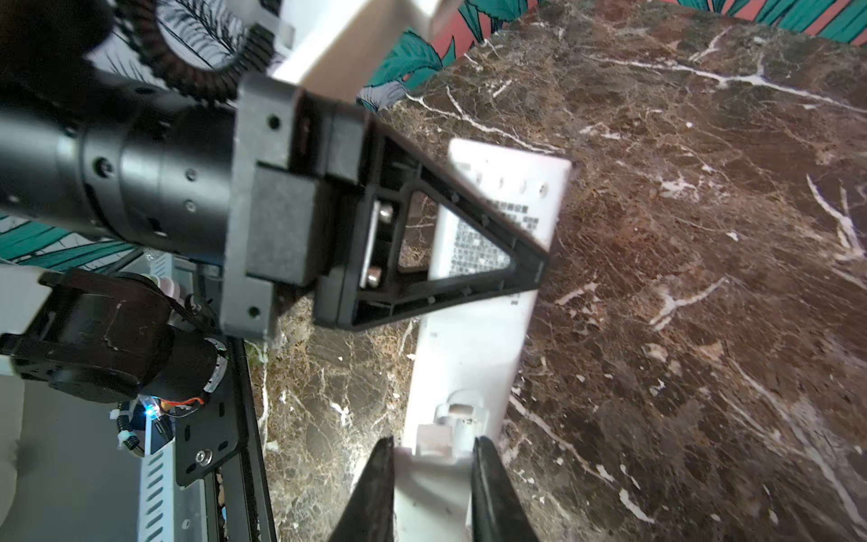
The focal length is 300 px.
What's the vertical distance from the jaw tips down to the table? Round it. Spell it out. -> seven inches
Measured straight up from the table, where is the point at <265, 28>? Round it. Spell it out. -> nine inches
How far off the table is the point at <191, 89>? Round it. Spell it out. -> nine inches
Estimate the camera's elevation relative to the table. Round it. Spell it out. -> eleven inches
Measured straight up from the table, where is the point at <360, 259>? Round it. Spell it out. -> eight inches
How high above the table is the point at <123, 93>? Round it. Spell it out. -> ten inches
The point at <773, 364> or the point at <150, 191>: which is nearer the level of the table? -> the point at <773, 364>
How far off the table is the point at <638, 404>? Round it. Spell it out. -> zero inches
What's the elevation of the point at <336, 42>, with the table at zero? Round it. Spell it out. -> nine inches
